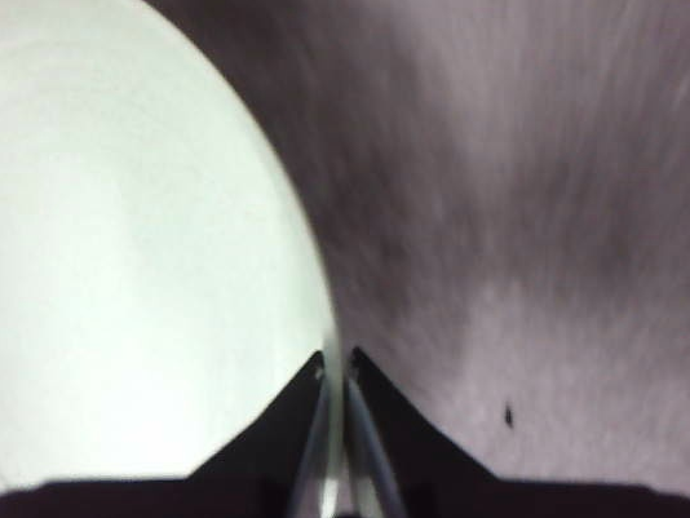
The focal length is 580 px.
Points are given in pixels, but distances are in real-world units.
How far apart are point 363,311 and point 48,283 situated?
10.1 centimetres

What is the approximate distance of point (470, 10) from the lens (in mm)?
150

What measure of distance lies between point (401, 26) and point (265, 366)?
0.328 feet

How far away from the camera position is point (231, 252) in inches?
6.36

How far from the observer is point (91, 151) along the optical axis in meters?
0.171

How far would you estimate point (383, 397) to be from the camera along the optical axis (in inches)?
4.15

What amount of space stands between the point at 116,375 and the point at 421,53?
5.19 inches

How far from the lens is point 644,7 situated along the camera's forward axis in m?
0.136

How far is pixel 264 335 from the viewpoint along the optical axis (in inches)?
6.33

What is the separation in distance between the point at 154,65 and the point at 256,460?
4.60 inches

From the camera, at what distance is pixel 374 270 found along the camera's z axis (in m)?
0.170

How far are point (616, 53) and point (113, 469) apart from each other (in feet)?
0.608

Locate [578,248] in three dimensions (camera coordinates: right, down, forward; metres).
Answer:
(0.059, -0.003, 0.148)

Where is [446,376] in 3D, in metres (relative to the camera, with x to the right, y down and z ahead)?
(0.029, 0.033, 0.165)

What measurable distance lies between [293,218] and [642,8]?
0.097 metres

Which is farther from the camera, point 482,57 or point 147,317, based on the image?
point 147,317

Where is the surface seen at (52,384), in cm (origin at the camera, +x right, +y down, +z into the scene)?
(-9.5, 4.1, 19.0)

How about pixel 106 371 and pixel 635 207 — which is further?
pixel 106 371

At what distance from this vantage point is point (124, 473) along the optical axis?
184 millimetres

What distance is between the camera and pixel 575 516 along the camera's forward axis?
0.181 feet

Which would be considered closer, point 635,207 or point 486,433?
point 635,207
